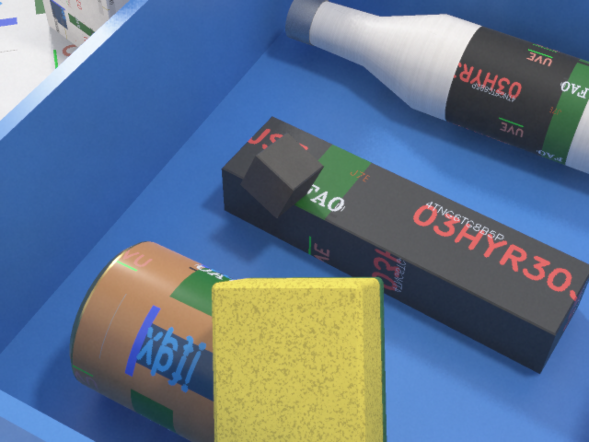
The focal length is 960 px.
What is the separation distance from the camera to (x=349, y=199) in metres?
0.503

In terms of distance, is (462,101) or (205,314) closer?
(205,314)

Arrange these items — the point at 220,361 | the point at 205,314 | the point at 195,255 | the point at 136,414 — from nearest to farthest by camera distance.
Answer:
the point at 220,361, the point at 205,314, the point at 136,414, the point at 195,255

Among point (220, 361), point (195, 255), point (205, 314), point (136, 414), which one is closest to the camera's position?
point (220, 361)

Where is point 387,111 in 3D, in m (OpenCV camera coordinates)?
(0.059, -0.068, 0.598)

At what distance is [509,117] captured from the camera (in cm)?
54.3

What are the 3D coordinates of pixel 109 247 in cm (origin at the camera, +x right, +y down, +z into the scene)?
(-10.2, 1.4, 52.7)

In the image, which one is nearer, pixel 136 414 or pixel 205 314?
pixel 205 314

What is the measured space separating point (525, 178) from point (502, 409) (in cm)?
15.7

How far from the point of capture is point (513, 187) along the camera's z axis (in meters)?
0.559

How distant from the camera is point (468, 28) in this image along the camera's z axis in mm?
559

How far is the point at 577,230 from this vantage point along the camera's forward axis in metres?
0.538

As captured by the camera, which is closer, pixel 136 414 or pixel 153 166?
pixel 136 414

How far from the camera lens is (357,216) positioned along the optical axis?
1.624 ft

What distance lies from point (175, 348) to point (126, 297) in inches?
1.29

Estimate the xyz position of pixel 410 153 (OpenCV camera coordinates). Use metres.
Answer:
(0.070, -0.041, 0.575)

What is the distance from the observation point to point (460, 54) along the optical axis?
0.549m

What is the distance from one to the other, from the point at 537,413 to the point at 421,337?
0.069m

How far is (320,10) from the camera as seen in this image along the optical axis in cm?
59.3

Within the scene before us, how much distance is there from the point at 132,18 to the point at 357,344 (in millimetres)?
221

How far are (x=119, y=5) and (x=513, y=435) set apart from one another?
34.0cm

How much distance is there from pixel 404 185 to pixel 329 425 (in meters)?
0.196

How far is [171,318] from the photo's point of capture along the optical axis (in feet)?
1.343
